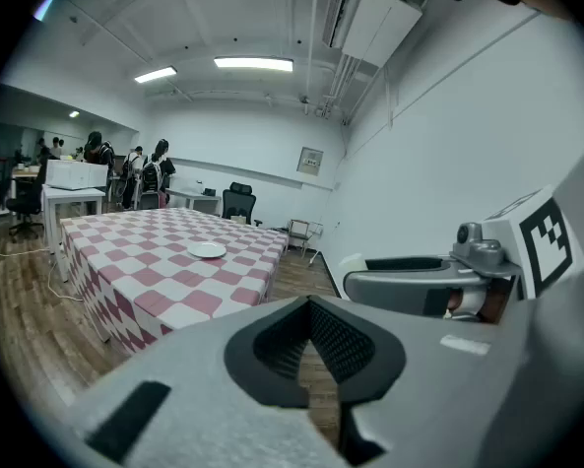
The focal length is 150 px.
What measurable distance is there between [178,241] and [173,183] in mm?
3180

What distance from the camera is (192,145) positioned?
2908 millimetres

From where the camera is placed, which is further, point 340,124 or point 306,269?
point 340,124

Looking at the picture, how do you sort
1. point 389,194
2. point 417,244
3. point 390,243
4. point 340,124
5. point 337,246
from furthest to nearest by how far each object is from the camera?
1. point 340,124
2. point 337,246
3. point 389,194
4. point 390,243
5. point 417,244

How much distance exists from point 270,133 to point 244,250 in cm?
313.8

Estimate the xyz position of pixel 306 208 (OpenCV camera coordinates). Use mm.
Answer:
(320, -559, 3177)

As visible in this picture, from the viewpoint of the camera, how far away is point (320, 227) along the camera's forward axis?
319.4cm

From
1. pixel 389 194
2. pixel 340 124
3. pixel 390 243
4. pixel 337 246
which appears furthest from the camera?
pixel 340 124

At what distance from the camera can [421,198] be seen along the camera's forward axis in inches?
29.75

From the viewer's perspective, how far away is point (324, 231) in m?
3.053

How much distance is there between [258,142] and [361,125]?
2.127 metres

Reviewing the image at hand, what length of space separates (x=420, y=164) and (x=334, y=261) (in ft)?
5.820

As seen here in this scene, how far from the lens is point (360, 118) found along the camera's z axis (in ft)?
6.727

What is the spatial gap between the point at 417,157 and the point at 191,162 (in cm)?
426.5

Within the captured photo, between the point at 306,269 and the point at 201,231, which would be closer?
the point at 201,231

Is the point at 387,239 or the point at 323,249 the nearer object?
the point at 387,239

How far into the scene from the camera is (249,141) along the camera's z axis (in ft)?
9.464

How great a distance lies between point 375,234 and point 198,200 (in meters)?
3.564

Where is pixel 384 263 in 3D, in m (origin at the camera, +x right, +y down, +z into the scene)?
(0.103, 0.034, 0.147)

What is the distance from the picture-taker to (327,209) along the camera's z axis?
3.063 meters

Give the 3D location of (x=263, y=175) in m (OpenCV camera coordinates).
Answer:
(-0.638, -1.269, 3.093)

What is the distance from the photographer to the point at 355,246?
1.675 metres

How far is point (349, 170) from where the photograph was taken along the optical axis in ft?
7.784
